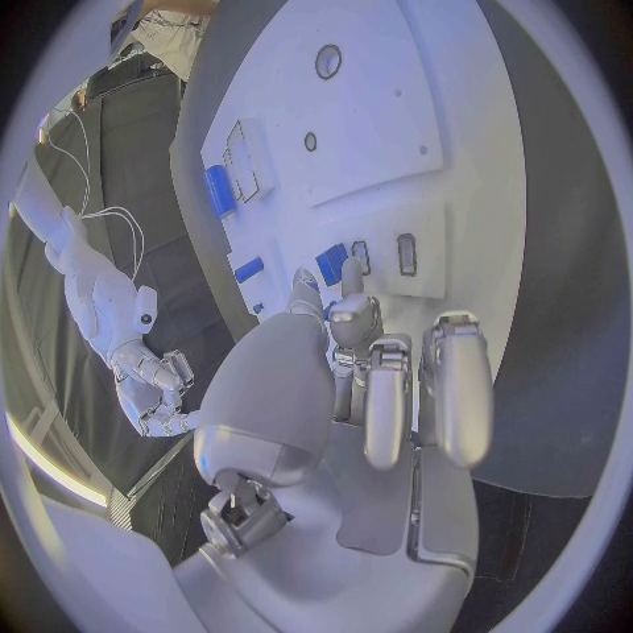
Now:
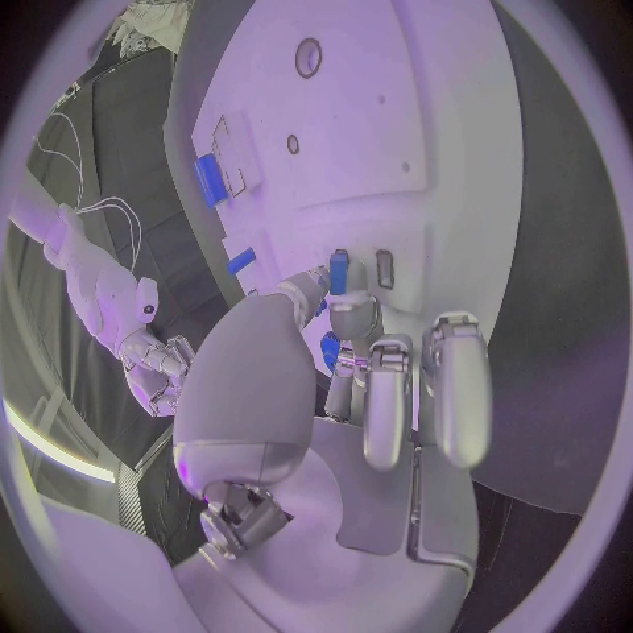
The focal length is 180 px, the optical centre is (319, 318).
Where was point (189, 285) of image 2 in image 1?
[189, 311]
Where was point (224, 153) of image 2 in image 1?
[237, 160]
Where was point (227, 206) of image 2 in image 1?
[235, 218]
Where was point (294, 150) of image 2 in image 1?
[312, 148]
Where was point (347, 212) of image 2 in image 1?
[365, 204]
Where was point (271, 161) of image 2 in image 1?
[285, 162]
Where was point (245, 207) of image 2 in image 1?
[255, 216]
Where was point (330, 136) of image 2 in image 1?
[349, 129]
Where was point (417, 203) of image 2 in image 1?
[434, 185]
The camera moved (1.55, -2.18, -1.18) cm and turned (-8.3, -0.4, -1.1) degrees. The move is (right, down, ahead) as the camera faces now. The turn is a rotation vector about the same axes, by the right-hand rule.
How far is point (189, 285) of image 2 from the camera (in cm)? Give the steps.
In image 1: (189, 311)
Lens distortion: too large to triangulate
Depth ≈ 91.5 cm
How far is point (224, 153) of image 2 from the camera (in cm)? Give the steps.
In image 1: (237, 160)
Lens distortion: too large to triangulate
Depth ≈ 14.9 cm
